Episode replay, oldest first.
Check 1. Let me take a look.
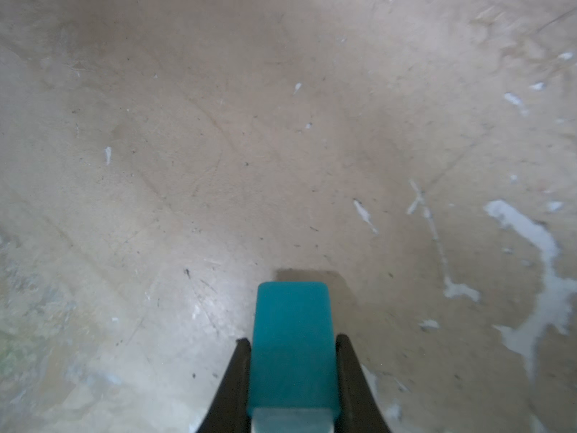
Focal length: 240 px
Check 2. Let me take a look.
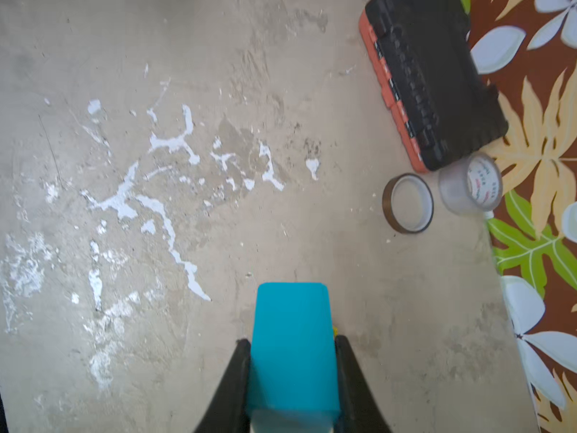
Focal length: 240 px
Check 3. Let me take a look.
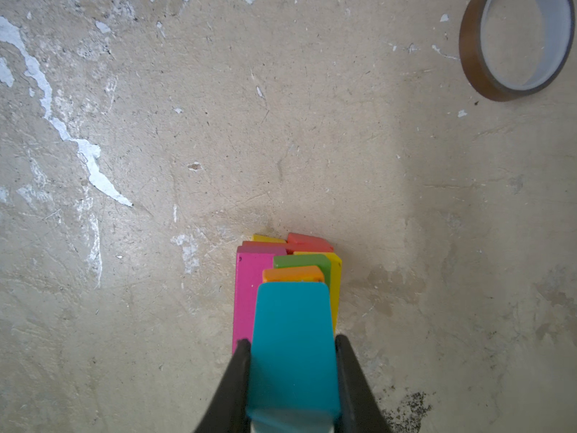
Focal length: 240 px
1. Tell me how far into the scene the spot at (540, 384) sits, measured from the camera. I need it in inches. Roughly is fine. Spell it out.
Eleven inches
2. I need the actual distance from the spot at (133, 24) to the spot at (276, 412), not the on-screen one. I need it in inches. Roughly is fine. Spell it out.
Nine inches
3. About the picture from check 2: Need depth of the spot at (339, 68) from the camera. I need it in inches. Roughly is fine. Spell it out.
Fifteen inches
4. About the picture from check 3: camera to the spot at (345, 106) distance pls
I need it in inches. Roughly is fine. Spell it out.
Eight inches
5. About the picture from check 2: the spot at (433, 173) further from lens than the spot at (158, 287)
Yes
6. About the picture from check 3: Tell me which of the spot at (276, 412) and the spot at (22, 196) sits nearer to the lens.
The spot at (276, 412)
